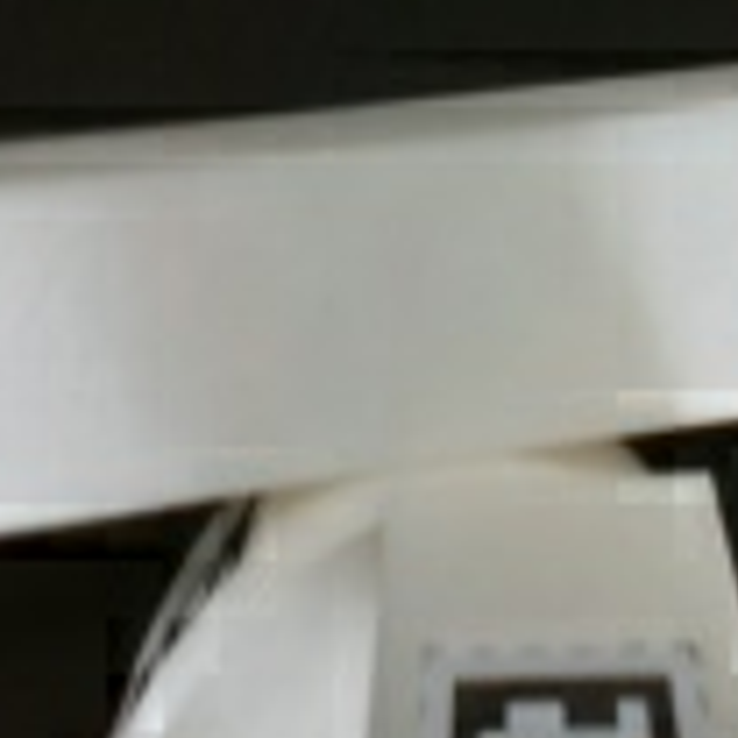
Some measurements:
Question: Less than 30 centimetres between the lens and pixel x=684, y=3? Write 1 for yes and 0 for no.
Answer: 1

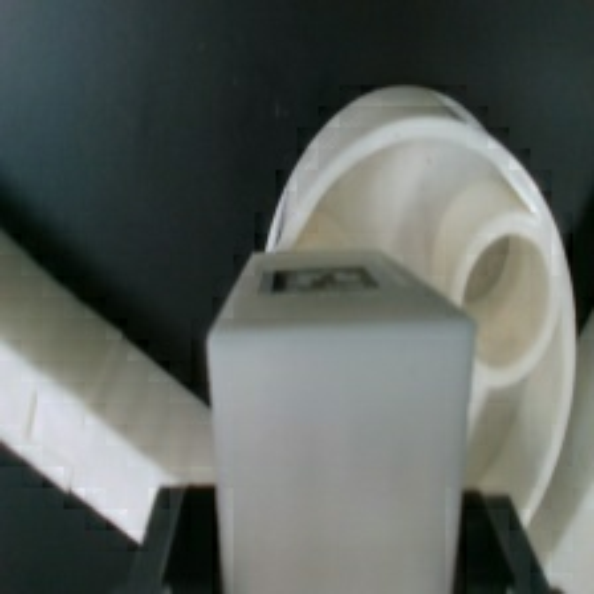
Question: Less than 8 centimetres between the lens and pixel x=30, y=38? Write 1 for yes and 0 for no.
Answer: 0

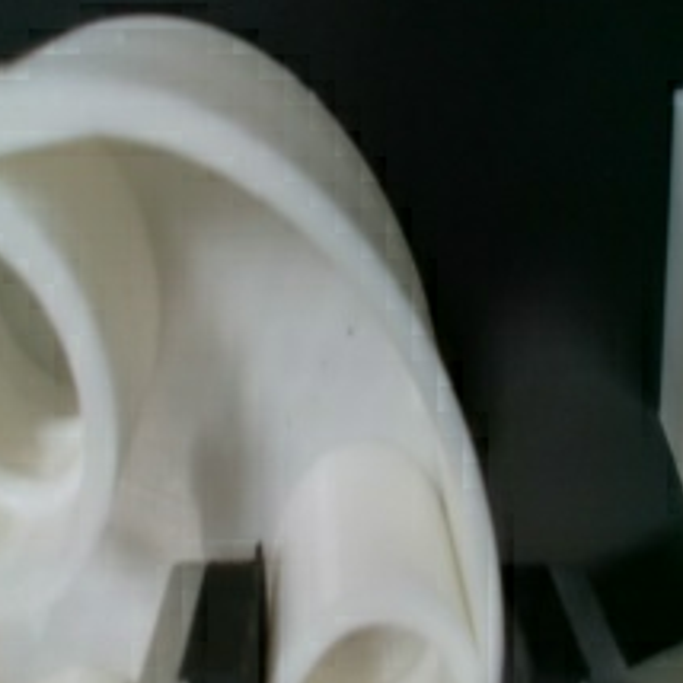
Question: Less than 14 centimetres between the lens and pixel x=397, y=387? Write 1 for yes and 0 for no.
Answer: 1

